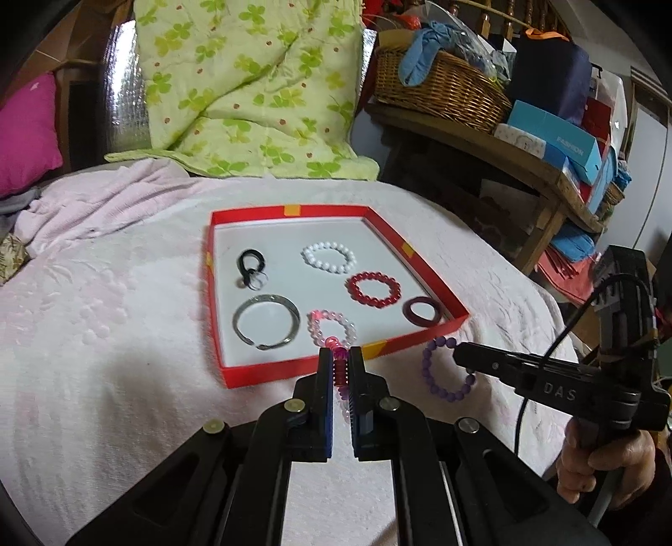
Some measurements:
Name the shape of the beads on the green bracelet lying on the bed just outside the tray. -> The bracelet lying just outside the tray is purple, not green, and its beads are round.
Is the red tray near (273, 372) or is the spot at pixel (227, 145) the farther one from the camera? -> the spot at pixel (227, 145)
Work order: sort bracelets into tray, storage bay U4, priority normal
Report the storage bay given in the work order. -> The storage bay is U4.
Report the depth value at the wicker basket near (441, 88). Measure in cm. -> around 52.0 cm
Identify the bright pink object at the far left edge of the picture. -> A pink cushion
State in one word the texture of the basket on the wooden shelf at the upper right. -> Woven
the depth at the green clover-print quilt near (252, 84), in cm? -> around 62.3 cm
